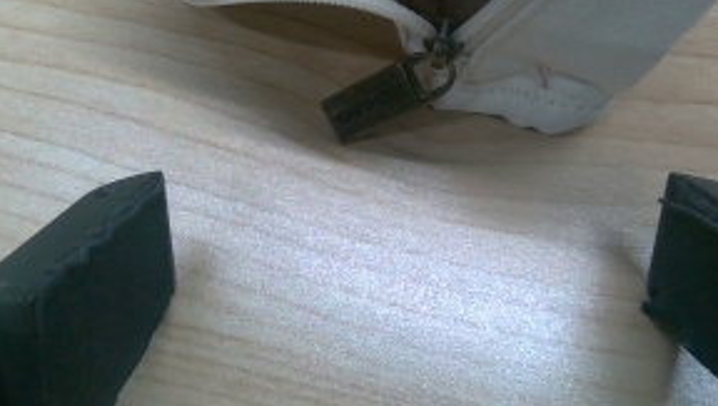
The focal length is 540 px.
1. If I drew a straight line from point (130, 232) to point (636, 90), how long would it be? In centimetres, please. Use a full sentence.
A string stretched from point (130, 232) to point (636, 90) would measure 11 cm.
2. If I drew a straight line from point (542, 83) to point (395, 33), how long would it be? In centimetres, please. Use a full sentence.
A string stretched from point (542, 83) to point (395, 33) would measure 3 cm.
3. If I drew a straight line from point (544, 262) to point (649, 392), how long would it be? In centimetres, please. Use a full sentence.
A string stretched from point (544, 262) to point (649, 392) would measure 3 cm.
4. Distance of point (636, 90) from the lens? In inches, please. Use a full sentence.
From where the picture was taken, point (636, 90) is about 5 in away.
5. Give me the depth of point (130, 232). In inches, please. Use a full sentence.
Looking through the camera, point (130, 232) is about 3 in away.
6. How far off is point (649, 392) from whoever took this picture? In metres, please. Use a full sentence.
From the viewpoint of this photo, point (649, 392) is 0.09 m away.
